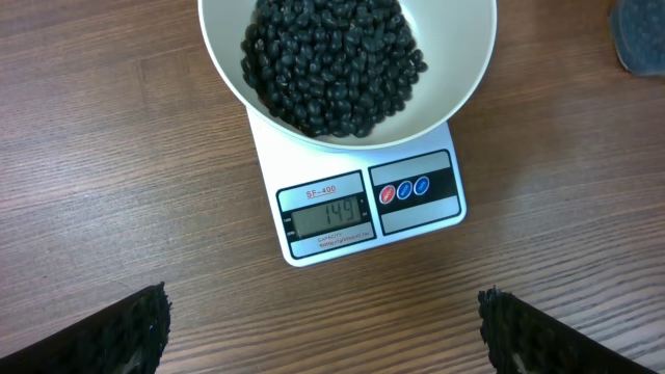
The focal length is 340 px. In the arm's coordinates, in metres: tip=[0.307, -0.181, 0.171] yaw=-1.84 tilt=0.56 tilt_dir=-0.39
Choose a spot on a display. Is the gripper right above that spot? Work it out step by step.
Display: pixel (319, 218)
Spot straight below the gripper: (315, 253)
Gap right in the image ≈ 0.003 m
Gap up in the image ≈ 0.027 m
Image right, in the arm's axes = (cos(yaw), sin(yaw)) = (cos(-1.84), sin(-1.84)) = (-0.266, -0.964)
Image up, in the arm's axes = (-sin(yaw), cos(yaw)) = (0.964, -0.266)
Move = gap right * image right + gap up * image up = 0.003 * (-0.266, -0.964) + 0.027 * (0.964, -0.266) = (0.025, -0.010) m
New position = tip + move = (0.307, -0.181) + (0.025, -0.010) = (0.332, -0.191) m
Distance to move = sqrt(0.025^2 + (-0.010)^2) = 0.027 m
Lined up (within 0.02 m)? 0.027 >= 0.02, so no
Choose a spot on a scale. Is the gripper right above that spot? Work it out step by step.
Scale: pixel (356, 198)
Spot straight below the gripper: (315, 253)
Gap right in the image ≈ 0.032 m
Gap up in the image ≈ 0.042 m
Image right, in the arm's axes = (cos(yaw), sin(yaw)) = (cos(-1.84), sin(-1.84)) = (-0.266, -0.964)
Image up, in the arm's axes = (-sin(yaw), cos(yaw)) = (0.964, -0.266)
Move = gap right * image right + gap up * image up = 0.032 * (-0.266, -0.964) + 0.042 * (0.964, -0.266) = (0.032, -0.042) m
New position = tip + move = (0.307, -0.181) + (0.032, -0.042) = (0.339, -0.223) m
Distance to move = sqrt(0.032^2 + (-0.042)^2) = 0.053 m
Lined up (within 0.02 m)? 0.053 >= 0.02, so no
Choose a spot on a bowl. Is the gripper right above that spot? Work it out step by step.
Bowl: pixel (453, 24)
Spot straight below the gripper: (315, 253)
Gap right in the image ≈ 0.088 m
Gap up in the image ≈ 0.157 m
Image right, in the arm's axes = (cos(yaw), sin(yaw)) = (cos(-1.84), sin(-1.84)) = (-0.266, -0.964)
Image up, in the arm's axes = (-sin(yaw), cos(yaw)) = (0.964, -0.266)
Move = gap right * image right + gap up * image up = 0.088 * (-0.266, -0.964) + 0.157 * (0.964, -0.266) = (0.128, -0.127) m
New position = tip + move = (0.307, -0.181) + (0.128, -0.127) = (0.435, -0.308) m
Distance to move = sqrt(0.128^2 + (-0.127)^2) = 0.180 m
Lined up (within 0.02 m)? 0.180 >= 0.02, so no
